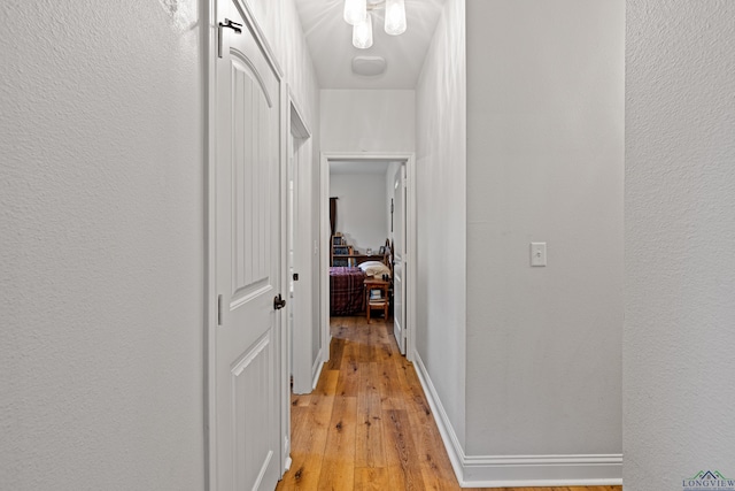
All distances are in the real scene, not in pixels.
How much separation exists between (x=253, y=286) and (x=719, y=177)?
4.57 feet

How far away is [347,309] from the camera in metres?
6.04

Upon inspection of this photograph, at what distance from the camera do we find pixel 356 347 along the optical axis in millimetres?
4344

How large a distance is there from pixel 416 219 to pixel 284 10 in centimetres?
214

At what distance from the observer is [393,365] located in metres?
3.79

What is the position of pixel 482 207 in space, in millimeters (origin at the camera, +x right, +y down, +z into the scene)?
(538, -177, 1938)

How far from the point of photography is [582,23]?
1940mm

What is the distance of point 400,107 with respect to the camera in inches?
151

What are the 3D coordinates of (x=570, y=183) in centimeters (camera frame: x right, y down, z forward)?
(95, -29, 195)

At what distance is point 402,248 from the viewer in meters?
4.14

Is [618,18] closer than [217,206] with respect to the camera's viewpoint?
No

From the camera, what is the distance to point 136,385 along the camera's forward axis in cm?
79

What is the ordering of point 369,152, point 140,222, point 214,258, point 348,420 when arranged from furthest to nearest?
point 369,152
point 348,420
point 214,258
point 140,222

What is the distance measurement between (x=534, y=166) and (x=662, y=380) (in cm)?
132

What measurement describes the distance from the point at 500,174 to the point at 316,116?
205cm

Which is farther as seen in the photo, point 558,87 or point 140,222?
point 558,87

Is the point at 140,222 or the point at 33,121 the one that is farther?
the point at 140,222

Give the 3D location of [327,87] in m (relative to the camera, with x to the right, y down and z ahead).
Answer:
(-0.36, -1.42, 3.76)

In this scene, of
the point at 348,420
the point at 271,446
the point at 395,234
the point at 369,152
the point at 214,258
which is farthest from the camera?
the point at 395,234

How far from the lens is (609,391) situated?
1.97 metres

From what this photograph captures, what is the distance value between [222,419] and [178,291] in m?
0.49

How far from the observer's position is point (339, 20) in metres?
2.70

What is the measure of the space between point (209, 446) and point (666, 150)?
1.28 meters
